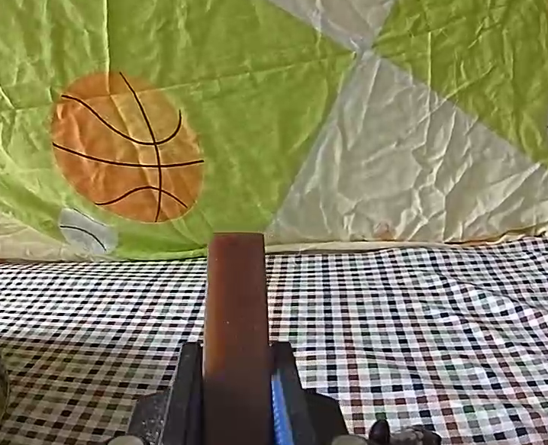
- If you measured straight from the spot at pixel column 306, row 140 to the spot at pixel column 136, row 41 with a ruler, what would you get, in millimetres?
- I'd say 193 millimetres.
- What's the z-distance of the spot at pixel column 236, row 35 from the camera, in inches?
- Roughly 16.6 inches.
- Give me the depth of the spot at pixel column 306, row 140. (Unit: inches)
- It's roughly 18.0 inches from the lens.
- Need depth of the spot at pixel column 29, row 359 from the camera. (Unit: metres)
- It's 0.317 metres away.
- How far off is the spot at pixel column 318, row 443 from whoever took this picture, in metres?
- 0.078 metres.
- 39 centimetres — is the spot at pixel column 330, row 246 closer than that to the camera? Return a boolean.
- False
